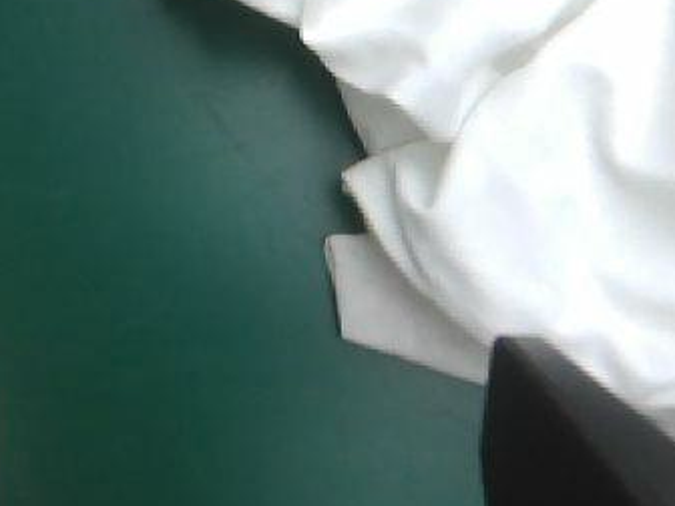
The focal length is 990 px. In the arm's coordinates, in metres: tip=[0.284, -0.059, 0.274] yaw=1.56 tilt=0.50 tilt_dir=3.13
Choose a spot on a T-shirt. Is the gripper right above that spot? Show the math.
T-shirt: pixel (601, 55)
Where the gripper would land: (240, 331)
Error right in the picture ~ 0.102 m
Error up in the picture ~ 0.075 m
Picture right, in the arm's axes = (cos(yaw), sin(yaw)) = (cos(1.56), sin(1.56)) = (0.011, 1.000)
Picture up, in the arm's axes = (-sin(yaw), cos(yaw)) = (-1.000, 0.011)
Move = error right * picture right + error up * picture up = 0.102 * (0.011, 1.000) + 0.075 * (-1.000, 0.011) = (-0.074, 0.103) m
Target = tip + move = (0.284, -0.059) + (-0.074, 0.103) = (0.210, 0.044) m
Distance to move = sqrt((-0.074)**2 + 0.103**2) = 0.127 m
Lined up (within 0.02 m)? 0.127 >= 0.02, so no
